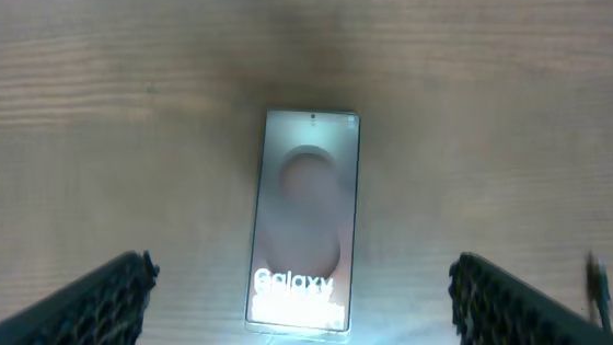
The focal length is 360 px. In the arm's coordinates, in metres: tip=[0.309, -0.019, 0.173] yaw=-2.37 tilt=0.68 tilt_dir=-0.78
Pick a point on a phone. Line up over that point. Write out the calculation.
Phone: pixel (303, 214)
Where the gripper would land: (306, 244)
Gap right in the picture: about -0.002 m
Gap up in the picture: about 0.023 m
Picture right, in the arm's axes = (cos(yaw), sin(yaw)) = (cos(-2.37), sin(-2.37)) = (-0.717, -0.697)
Picture up, in the arm's axes = (-sin(yaw), cos(yaw)) = (0.697, -0.717)
Move = gap right * picture right + gap up * picture up = -0.002 * (-0.717, -0.697) + 0.023 * (0.697, -0.717) = (0.017, -0.015) m
Target = tip + move = (0.309, -0.019) + (0.017, -0.015) = (0.326, -0.034) m
Distance to move = sqrt(0.017^2 + (-0.015)^2) = 0.023 m
Lined up to begin with (within 0.02 m)? 0.023 >= 0.02, so no
